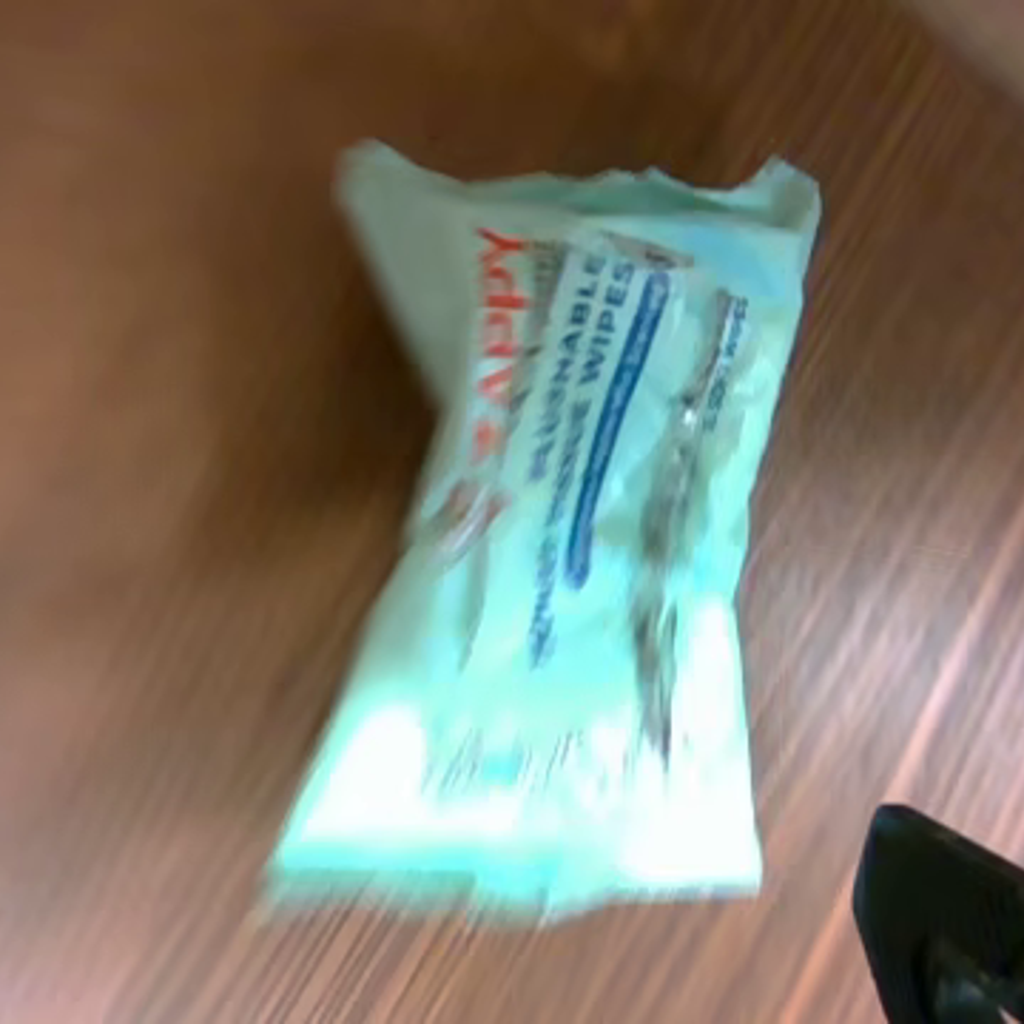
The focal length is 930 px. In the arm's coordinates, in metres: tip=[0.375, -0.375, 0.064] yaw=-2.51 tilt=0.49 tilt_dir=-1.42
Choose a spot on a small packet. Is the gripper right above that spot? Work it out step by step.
Small packet: at (524, 792)
Spot straight below the gripper: (344, 749)
Error right in the image ~ 0.027 m
Error up in the image ~ -0.007 m
Image right, in the arm's axes = (cos(yaw), sin(yaw)) = (cos(-2.51), sin(-2.51)) = (-0.807, -0.590)
Image up, in the arm's axes = (-sin(yaw), cos(yaw)) = (0.590, -0.807)
Move = error right * image right + error up * image up = 0.027 * (-0.807, -0.590) + (-0.007) * (0.590, -0.807) = (-0.026, -0.010) m
Target = tip + move = (0.375, -0.375) + (-0.026, -0.010) = (0.349, -0.385) m
Distance to move = sqrt((-0.026)**2 + (-0.010)**2) = 0.028 m
Lined up (within 0.02 m)? 0.028 >= 0.02, so no
